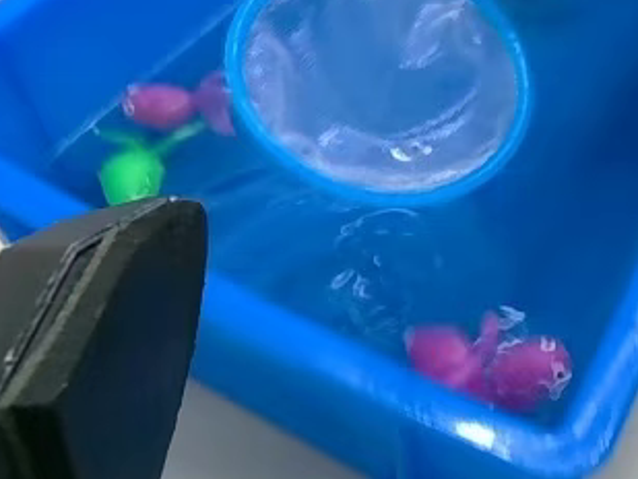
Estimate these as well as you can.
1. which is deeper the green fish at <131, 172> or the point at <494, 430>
the green fish at <131, 172>
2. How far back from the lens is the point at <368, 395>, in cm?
15.4 centimetres
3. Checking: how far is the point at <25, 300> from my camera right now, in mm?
69 millimetres
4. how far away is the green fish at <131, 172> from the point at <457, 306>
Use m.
0.103 metres
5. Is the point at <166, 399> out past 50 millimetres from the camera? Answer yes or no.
yes
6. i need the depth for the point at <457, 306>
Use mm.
217 millimetres
